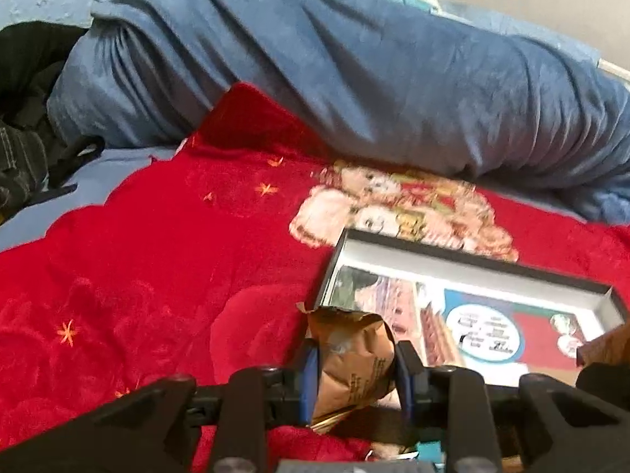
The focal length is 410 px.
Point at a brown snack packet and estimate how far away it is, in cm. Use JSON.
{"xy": [356, 346], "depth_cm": 13.5}
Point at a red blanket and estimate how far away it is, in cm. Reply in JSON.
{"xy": [190, 273], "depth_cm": 34.6}
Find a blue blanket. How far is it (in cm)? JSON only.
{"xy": [396, 83], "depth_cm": 58.3}
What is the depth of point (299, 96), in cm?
58.1
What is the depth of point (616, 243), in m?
0.624
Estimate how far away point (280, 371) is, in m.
0.108
